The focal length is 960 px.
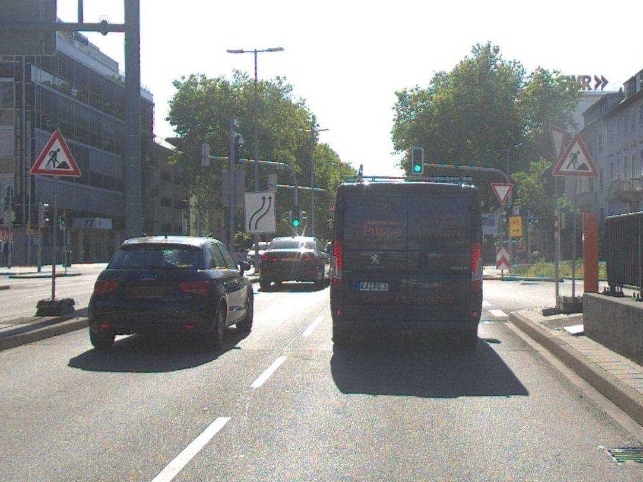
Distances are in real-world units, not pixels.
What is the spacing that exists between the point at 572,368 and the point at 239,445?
509cm

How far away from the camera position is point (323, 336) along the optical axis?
567 inches

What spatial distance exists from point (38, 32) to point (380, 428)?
16.4 m

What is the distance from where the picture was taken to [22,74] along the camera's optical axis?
7140 centimetres

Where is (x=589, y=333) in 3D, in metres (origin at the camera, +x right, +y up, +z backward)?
(3.66, -1.21, -12.85)

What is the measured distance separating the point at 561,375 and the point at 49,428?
542cm

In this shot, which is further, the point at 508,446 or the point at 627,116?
the point at 627,116

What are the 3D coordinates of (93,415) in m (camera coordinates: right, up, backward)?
(-1.91, -1.41, -8.35)

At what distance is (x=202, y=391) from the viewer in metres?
9.45

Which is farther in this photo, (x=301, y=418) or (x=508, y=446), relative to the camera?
(x=301, y=418)

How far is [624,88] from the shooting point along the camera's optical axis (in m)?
76.2

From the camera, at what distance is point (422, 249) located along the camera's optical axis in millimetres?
12203

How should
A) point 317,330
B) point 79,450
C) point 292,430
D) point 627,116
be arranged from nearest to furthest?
point 79,450 < point 292,430 < point 317,330 < point 627,116

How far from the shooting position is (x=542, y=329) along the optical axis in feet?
45.6

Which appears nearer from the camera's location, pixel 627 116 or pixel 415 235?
pixel 415 235

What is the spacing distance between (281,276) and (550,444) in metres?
20.2

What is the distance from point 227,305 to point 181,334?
135 centimetres

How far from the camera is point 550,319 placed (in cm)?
1522

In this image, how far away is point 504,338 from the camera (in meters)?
14.0

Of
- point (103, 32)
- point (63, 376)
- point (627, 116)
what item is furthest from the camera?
point (627, 116)

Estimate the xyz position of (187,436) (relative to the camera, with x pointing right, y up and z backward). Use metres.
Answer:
(-1.00, -1.40, -7.36)

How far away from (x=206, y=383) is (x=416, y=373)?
7.60 ft

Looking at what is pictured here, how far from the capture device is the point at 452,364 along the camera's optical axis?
1132cm
